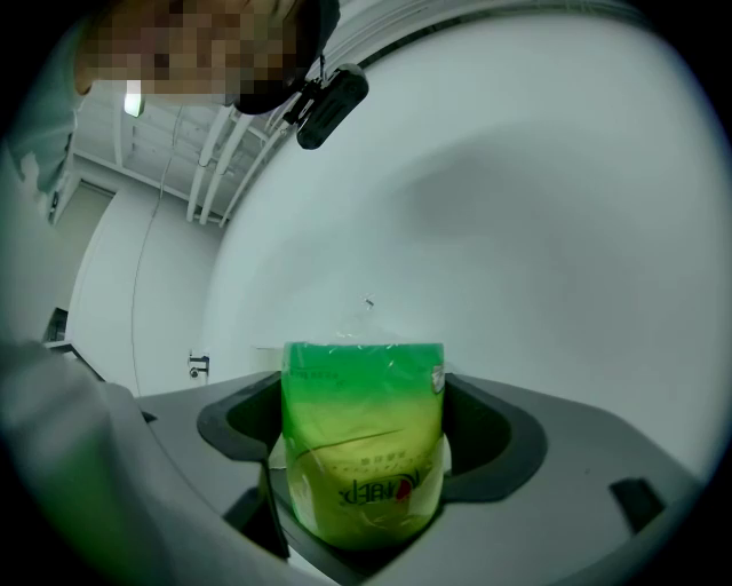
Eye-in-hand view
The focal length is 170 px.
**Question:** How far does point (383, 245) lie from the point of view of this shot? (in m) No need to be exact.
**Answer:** 0.17 m

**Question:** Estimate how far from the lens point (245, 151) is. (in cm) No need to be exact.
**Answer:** 126 cm

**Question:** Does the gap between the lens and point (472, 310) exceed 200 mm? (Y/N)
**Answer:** N

